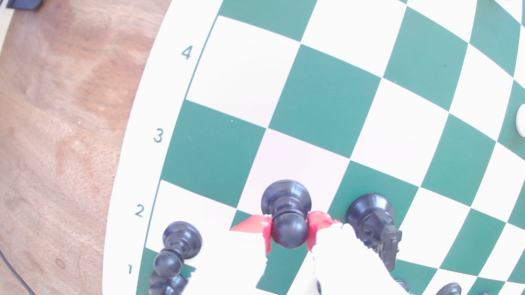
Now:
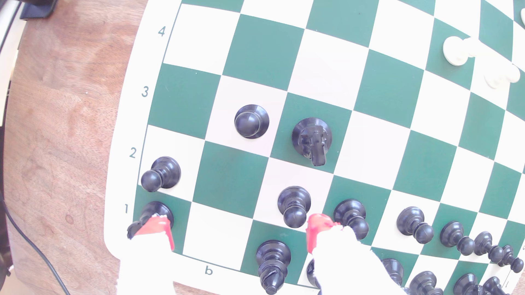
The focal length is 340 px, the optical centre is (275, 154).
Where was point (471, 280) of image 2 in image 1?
out of view
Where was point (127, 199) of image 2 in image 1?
[131, 260]
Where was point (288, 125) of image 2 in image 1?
[344, 200]
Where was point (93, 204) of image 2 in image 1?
[89, 256]
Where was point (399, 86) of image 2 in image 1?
[470, 161]
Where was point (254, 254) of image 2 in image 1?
out of view
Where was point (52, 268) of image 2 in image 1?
out of view
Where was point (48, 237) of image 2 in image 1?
[37, 273]
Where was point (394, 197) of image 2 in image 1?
[439, 276]
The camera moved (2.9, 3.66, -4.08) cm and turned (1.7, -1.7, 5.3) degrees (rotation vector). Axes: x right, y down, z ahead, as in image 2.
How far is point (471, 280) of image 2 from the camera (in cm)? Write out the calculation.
Same point in image 1: out of view, so can't triangulate
Depth by eye ≈ 19.0 cm
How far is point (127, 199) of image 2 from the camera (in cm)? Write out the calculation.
Same point in image 1: (131, 260)
Lens distortion: too large to triangulate
Depth by eye ≈ 19.0 cm
